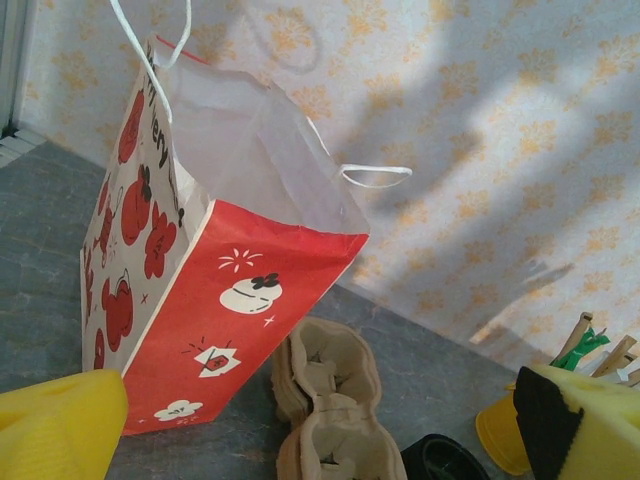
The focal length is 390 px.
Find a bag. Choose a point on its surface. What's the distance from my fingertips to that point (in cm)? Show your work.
Where the fingertips would meet: pixel (320, 386), depth ≈ 9.4 cm
Bag: pixel (212, 247), depth ≈ 19.8 cm
Ahead = object depth - fingertip depth = 19.8 - 9.4 = 10.4 cm
Right of the fingertips ≈ -5.3 cm
Down from the fingertips ≈ -3.1 cm
Distance = √(ahead² + right² + down²) = √(10.4² + (-5.3)² + (-3.1)²) = 12.1 cm
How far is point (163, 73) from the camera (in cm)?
26.4
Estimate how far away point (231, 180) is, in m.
0.420
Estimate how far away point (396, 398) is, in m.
0.536
